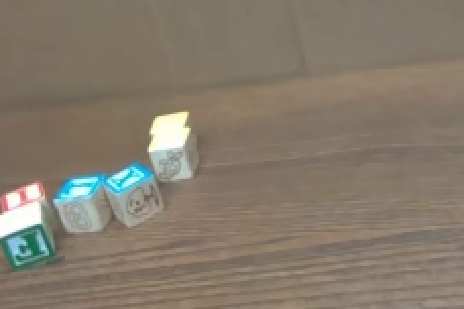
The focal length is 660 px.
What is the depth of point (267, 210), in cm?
45.9
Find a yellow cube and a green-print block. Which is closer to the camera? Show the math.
Yellow cube: pixel (171, 131), depth ≈ 53.0 cm
Green-print block: pixel (25, 242), depth ≈ 45.1 cm
Comparison: 45.1 < 53.0
Closer to the camera: green-print block
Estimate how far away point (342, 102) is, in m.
0.58
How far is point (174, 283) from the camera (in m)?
0.41
